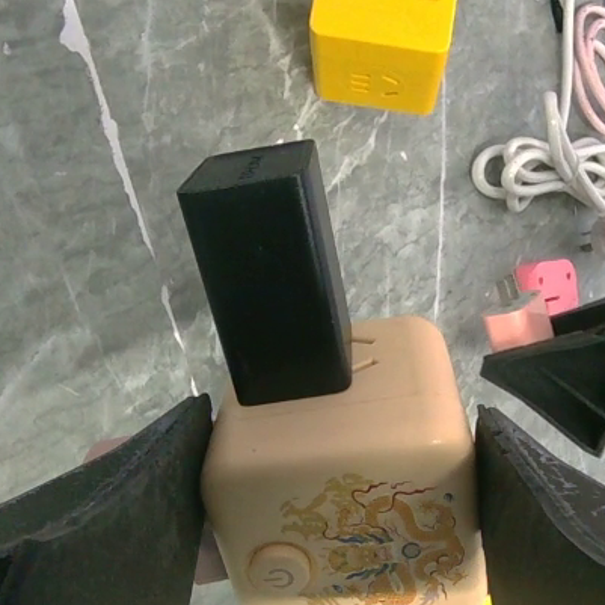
Check the length of the black plug.
Options: 5.2 cm | 10.2 cm | 2.7 cm | 20.0 cm
Answer: 5.2 cm
What's the z-distance of the beige socket cube from the camera?
Options: 13.2 cm | 2.1 cm | 7.2 cm | 3.9 cm
Answer: 13.2 cm
Can you estimate how wide the black plug actually is?
Options: 2.7 cm | 5.2 cm
Answer: 2.7 cm
Between the black plug at (266, 266) and the beige socket cube at (341, 539), how far is it?
Options: 8.9 cm | 5.7 cm
Answer: 5.7 cm
